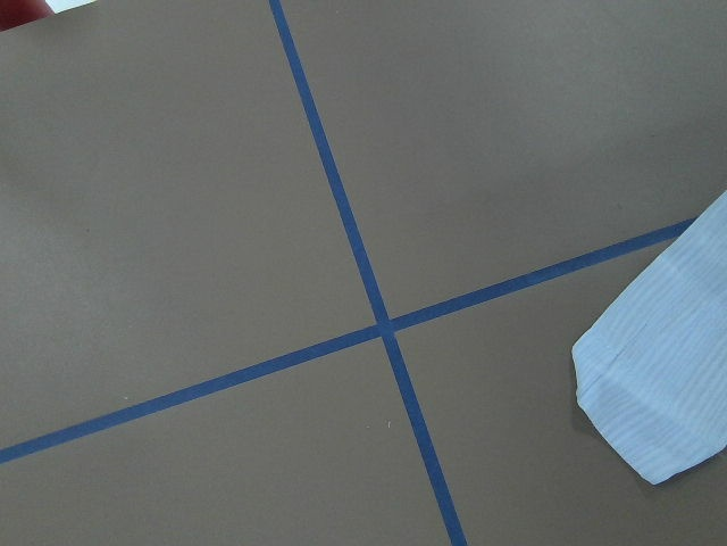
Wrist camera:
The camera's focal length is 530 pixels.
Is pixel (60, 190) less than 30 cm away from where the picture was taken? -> no
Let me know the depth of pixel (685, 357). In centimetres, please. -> 37.4 cm
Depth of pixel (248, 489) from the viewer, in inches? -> 14.8 in
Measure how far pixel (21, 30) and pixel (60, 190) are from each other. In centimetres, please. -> 18.9 cm
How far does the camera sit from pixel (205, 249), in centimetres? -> 43.0 cm
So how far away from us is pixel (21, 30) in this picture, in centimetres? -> 51.1 cm
